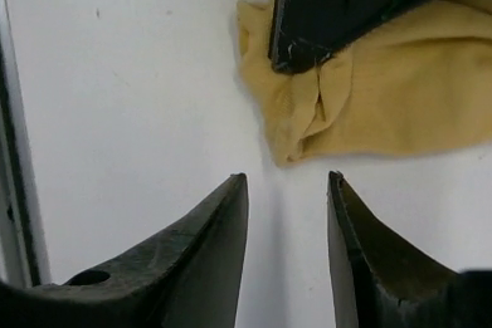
* **the yellow fabric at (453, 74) left/right of gripper:** right
* **TCP to the yellow fabric along tool axis (cm):** 7
